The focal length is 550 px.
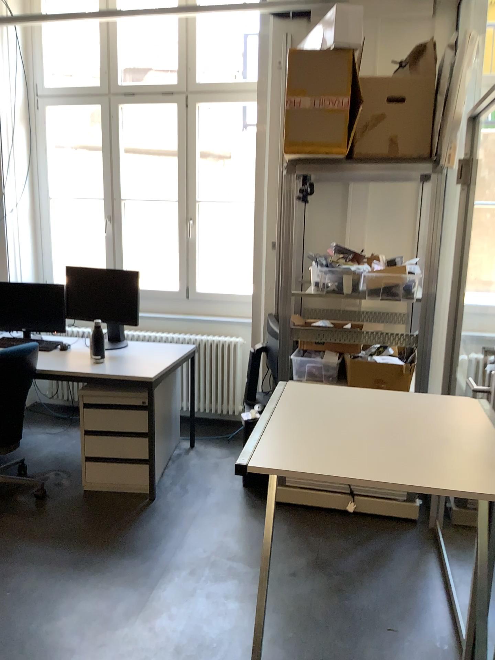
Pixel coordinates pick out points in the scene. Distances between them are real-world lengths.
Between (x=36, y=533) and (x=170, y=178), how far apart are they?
2736 mm

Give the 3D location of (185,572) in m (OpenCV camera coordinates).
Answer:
(-0.28, 1.13, 2.49)

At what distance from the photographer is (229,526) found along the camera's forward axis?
2.88m

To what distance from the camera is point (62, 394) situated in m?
4.79

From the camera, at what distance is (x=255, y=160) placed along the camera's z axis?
3633mm

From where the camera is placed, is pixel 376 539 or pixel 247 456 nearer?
pixel 247 456

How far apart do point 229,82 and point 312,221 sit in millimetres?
1316

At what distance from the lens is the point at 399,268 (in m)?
2.86

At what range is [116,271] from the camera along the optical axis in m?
3.69

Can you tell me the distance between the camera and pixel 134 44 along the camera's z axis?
4160mm

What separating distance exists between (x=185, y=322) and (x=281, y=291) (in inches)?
65.1

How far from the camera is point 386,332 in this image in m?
3.29

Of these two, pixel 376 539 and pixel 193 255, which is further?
pixel 193 255

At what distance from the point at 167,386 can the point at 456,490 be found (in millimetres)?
2642

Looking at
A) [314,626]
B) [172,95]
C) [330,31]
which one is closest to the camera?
[314,626]

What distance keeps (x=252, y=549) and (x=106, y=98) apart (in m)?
3.42

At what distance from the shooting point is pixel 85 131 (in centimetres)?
442

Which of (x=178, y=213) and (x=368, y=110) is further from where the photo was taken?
(x=178, y=213)

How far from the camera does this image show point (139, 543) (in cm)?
269

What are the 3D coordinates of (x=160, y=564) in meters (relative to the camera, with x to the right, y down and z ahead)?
(-0.40, 1.12, 2.54)

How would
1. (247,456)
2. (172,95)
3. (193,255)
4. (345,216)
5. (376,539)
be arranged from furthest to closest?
(193,255), (172,95), (345,216), (376,539), (247,456)

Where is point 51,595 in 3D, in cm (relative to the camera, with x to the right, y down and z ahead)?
(-82, 115, 232)

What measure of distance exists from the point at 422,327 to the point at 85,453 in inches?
80.6
